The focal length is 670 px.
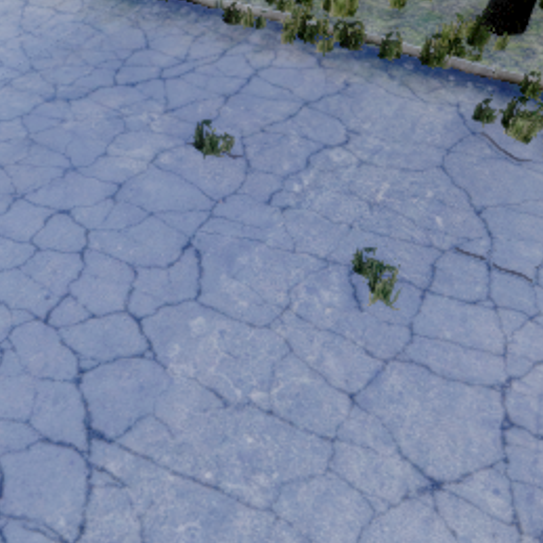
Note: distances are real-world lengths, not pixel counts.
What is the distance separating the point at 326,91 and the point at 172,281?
171 inches

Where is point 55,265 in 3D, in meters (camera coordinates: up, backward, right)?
(0.07, -6.44, -2.18)

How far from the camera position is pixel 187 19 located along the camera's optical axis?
10772 mm

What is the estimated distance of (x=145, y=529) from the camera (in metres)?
4.70

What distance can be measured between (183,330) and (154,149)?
291cm

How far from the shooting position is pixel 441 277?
698cm

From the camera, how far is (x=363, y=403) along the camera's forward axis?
5.75 meters

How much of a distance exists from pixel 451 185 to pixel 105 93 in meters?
4.61

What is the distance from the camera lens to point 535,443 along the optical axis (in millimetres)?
5701

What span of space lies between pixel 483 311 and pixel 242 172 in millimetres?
3037

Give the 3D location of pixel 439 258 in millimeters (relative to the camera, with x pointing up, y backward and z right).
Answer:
(143, -7189, 1652)

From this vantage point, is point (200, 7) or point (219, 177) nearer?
point (219, 177)

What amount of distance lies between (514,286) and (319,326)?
2092mm

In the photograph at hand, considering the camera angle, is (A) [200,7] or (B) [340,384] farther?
(A) [200,7]

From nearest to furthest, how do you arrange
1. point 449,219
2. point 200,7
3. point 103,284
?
point 103,284
point 449,219
point 200,7

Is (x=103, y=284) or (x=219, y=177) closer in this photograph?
(x=103, y=284)

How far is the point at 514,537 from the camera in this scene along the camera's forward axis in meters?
5.09

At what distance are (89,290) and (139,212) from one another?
1.26 meters

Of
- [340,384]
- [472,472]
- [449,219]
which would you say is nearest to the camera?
[472,472]

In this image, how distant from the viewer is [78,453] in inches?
198

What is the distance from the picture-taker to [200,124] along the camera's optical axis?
8550 mm

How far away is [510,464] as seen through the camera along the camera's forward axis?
18.1ft

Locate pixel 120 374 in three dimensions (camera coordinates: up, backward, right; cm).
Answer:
(-87, -562, -132)
